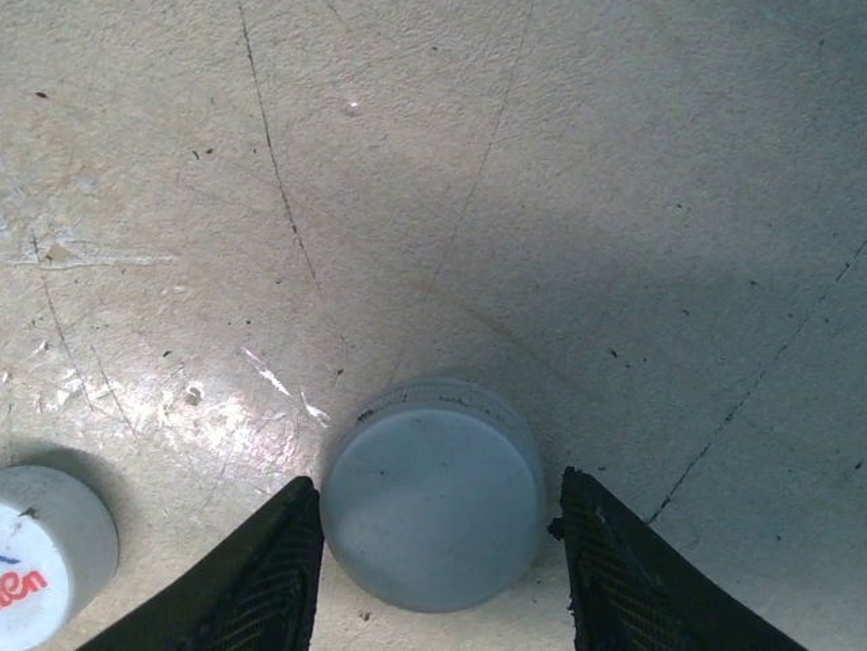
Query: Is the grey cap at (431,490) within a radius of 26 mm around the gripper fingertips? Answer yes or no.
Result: yes
